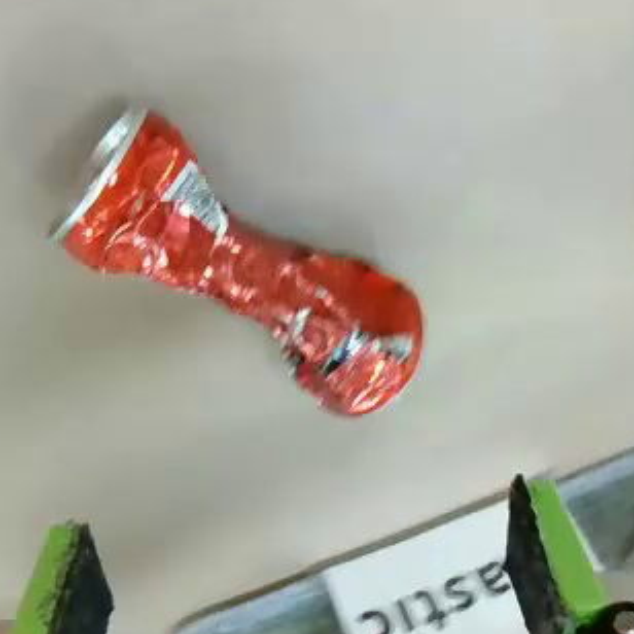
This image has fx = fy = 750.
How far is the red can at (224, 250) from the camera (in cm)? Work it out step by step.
Actual size ≈ 11.5 cm
Endpoints: (97, 175), (417, 365)
Size in pixels = √((417 − 97)² + (365 − 175)²) = 372 px
Depth = focal length × actual size ÷ size in pixels = 750 × 11.5 ÷ 372 = 23.2 cm
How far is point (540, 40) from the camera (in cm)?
25.9
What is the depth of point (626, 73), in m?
0.268
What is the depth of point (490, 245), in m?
0.282
